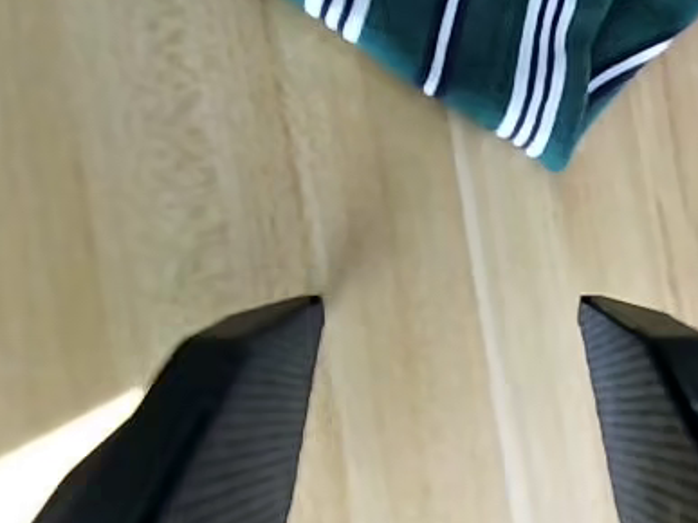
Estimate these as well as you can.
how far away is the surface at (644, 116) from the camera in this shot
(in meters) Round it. About 0.14 meters from the camera.
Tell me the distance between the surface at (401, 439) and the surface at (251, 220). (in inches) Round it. They're about 2 inches apart.
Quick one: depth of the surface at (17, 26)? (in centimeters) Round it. It's 10 centimeters away.
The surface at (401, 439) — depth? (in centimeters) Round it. 12 centimeters or so.
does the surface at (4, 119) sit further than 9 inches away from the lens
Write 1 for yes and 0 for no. 0
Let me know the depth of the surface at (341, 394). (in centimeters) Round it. 11 centimeters or so.
